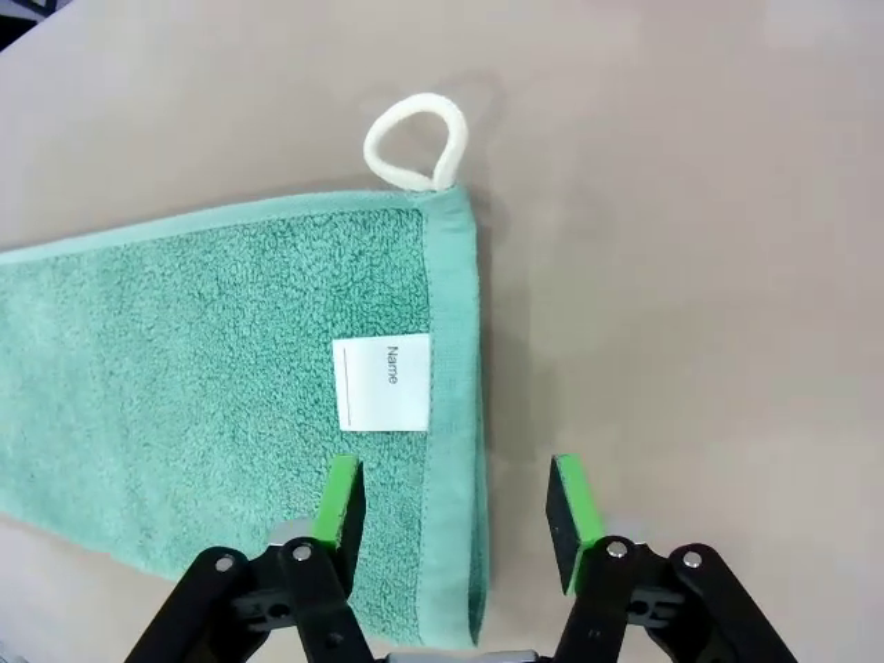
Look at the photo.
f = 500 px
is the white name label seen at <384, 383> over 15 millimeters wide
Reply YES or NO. YES
